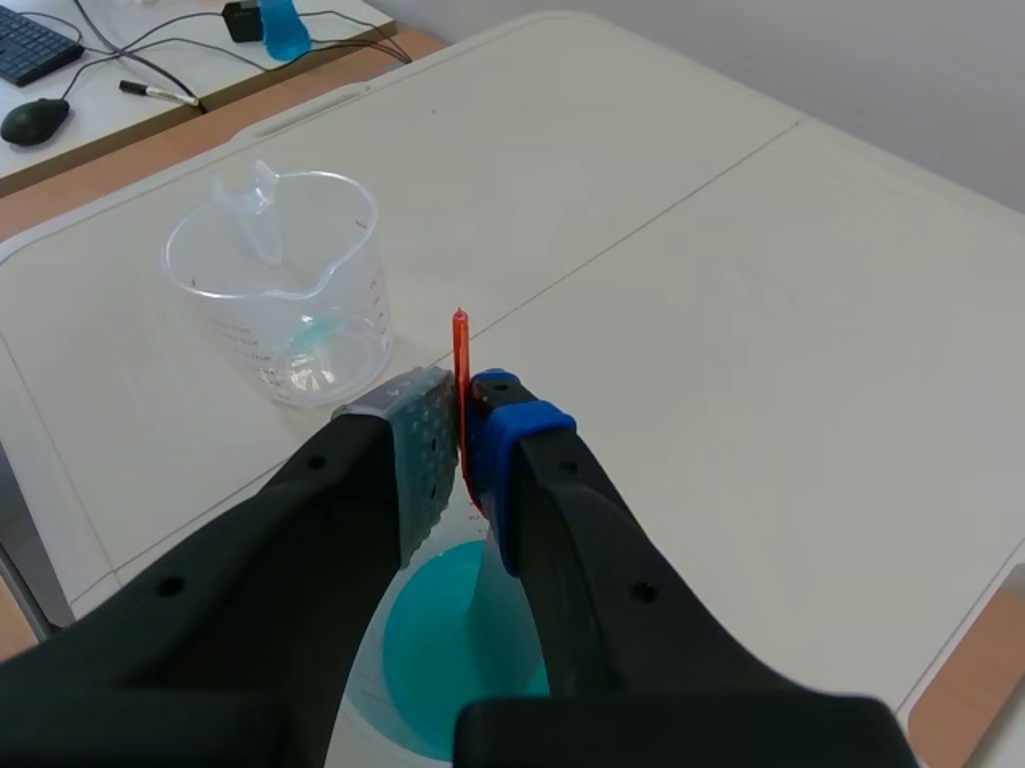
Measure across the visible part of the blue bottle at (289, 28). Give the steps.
True span ~ 6.1 cm
Opposite edges: (264, 31), (305, 27)
Span in the image = sqrt((305 - 264)**2 + (31 - 27)**2) = 41 px
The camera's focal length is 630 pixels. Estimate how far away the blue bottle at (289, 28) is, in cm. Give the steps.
Distance from the camera = focal length * true span / span in the image = 630 * 6.1 / 41 = 93.7 cm
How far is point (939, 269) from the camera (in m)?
0.37
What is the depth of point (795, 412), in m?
0.32
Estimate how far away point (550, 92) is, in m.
0.49
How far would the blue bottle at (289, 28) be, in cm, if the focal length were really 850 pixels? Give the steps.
Distance from the camera = focal length * true span / span in the image = 850 * 6.1 / 41 = 126.5 cm
